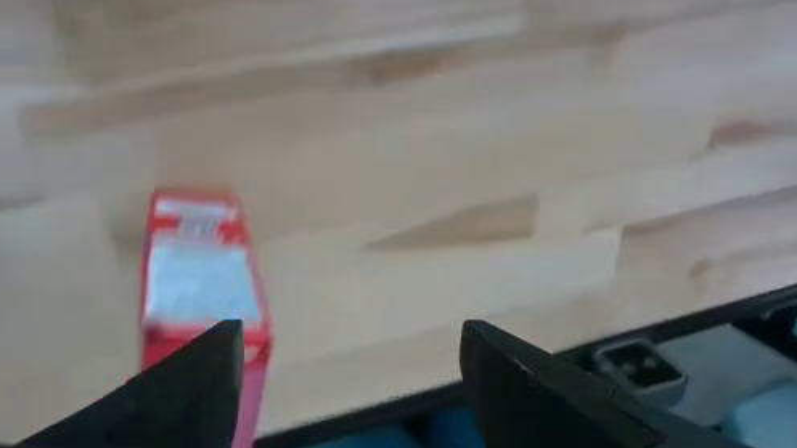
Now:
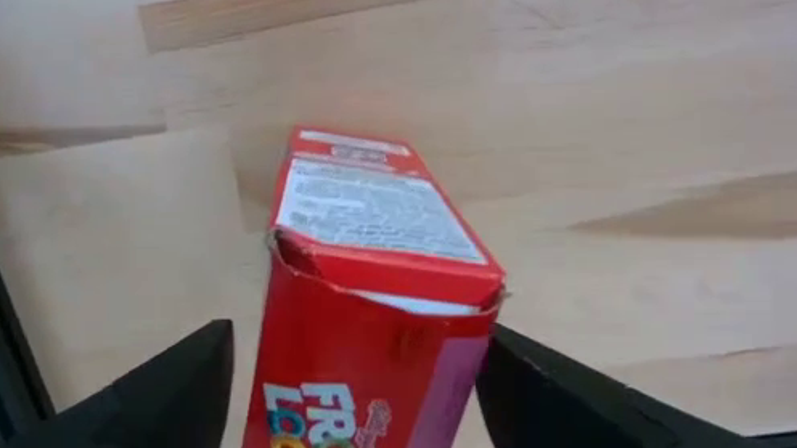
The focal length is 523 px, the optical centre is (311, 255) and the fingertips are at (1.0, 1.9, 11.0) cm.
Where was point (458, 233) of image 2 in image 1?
[253, 301]
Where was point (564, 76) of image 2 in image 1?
[349, 144]
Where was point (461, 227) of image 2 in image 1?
[256, 294]
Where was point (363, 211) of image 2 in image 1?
[199, 291]
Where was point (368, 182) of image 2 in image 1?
[203, 262]
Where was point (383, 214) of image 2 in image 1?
[211, 291]
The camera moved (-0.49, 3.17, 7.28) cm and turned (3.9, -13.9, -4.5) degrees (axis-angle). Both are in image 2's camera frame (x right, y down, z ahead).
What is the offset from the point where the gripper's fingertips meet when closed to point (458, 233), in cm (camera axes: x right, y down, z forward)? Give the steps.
Same point in image 1: (253, 301)
Lens distortion: small
With the camera's turn undone = (253, 301) rotated by (-3.9, 13.9, 4.5) degrees = (376, 338)
Shift in y = 338 - 233 = 105 px
Pixels from centre = 338 - 255 = 83 px
Depth = (focal length · move down - pixels from centre · move ahead) / shift = (523 · 3.17 - 83 · 7.28) / 105 = (1657.91 - 604.24) / 105 = 1053.67 / 105 = 10.0 cm
Right of the camera = (x - centre x) · depth / focal length = (458 - 311) · 10.0 / 523 = 2.8 cm
Down from the camera = (y - centre y) · depth / focal length = (233 - 255) · 10.0 / 523 = -0.4 cm
Offset = (right, down, depth) - fingertips = (2.8, -0.4, 10.0) - (1.0, 1.9, 11.0) = (1.8, -2.3, -1.0) cm
If I closed now, would that point be between the fingertips? no
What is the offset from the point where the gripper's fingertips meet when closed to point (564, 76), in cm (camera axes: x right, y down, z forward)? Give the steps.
Same point in image 1: (349, 144)
Lens distortion: small
With the camera's turn undone = (349, 144) rotated by (-3.9, 13.9, 4.5) degrees = (488, 185)
Shift in y = 185 - 76 = 109 px
Pixels from centre = 185 - 255 = -70 px
Depth = (focal length · move down - pixels from centre · move ahead) / shift = (523 · 3.17 - (-70) · 7.28) / 109 = (1657.91 - (-509.6)) / 109 = 2167.51 / 109 = 19.9 cm
Right of the camera = (x - centre x) · depth / focal length = (564 - 311) · 19.9 / 523 = 9.6 cm
Down from the camera = (y - centre y) · depth / focal length = (76 - 255) · 19.9 / 523 = -6.8 cm
Offset = (right, down, depth) - fingertips = (9.6, -6.8, 19.9) - (1.0, 1.9, 11.0) = (8.6, -8.7, 8.9) cm
If I closed now, would that point be between the fingertips? no
